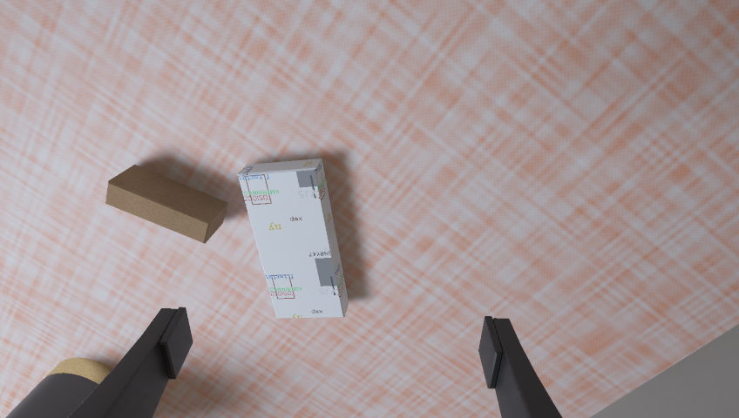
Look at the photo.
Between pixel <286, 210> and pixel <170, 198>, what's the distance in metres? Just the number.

0.062

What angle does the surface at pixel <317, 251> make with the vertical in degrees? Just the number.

90

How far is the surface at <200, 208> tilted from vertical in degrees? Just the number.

0

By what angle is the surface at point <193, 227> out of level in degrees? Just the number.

0

